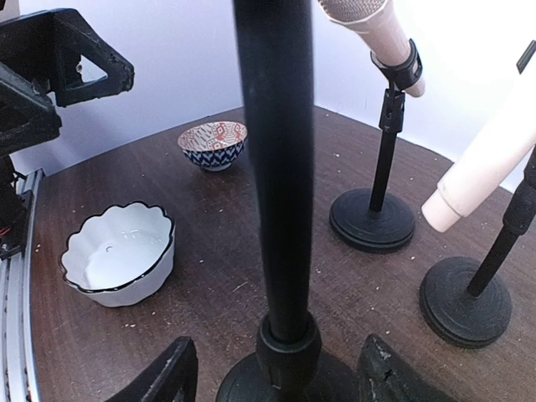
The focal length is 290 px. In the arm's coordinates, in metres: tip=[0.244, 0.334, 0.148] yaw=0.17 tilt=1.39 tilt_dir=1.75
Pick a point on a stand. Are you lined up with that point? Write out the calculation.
Stand: at (466, 305)
Where the gripper would land if lowered straight down: (276, 351)
Gap right in the image ≈ 0.178 m
Gap up in the image ≈ 0.076 m
Image right, in the arm's axes = (cos(yaw), sin(yaw)) = (cos(0.17), sin(0.17)) = (0.986, 0.169)
Image up, in the arm's axes = (-sin(yaw), cos(yaw)) = (-0.169, 0.986)
Move = gap right × image right + gap up × image up = 0.178 × (0.986, 0.169) + 0.076 × (-0.169, 0.986) = (0.163, 0.105) m
New position = tip + move = (0.244, 0.334) + (0.163, 0.105) = (0.407, 0.439) m
Length of the move = √(0.163² + 0.105²) = 0.194 m
Lined up (within 0.02 m)? 0.194 ≥ 0.02, so no
